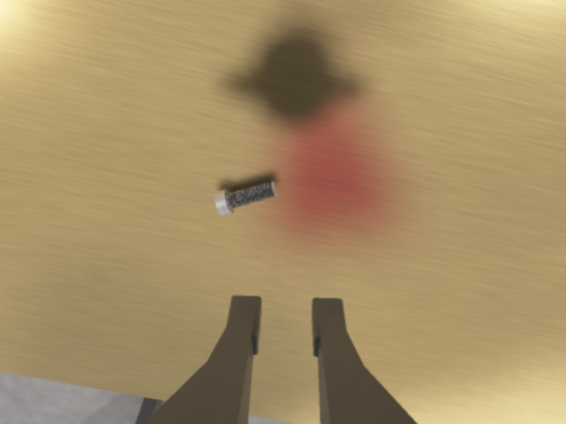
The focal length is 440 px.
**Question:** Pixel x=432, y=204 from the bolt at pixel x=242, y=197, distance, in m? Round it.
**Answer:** 0.09

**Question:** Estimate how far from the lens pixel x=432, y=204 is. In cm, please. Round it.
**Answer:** 22

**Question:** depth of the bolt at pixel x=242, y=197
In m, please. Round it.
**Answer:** 0.21

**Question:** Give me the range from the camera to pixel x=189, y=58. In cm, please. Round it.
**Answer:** 19

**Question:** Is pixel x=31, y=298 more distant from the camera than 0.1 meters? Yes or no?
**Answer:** yes

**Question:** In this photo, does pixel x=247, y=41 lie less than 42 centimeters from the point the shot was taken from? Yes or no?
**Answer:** yes

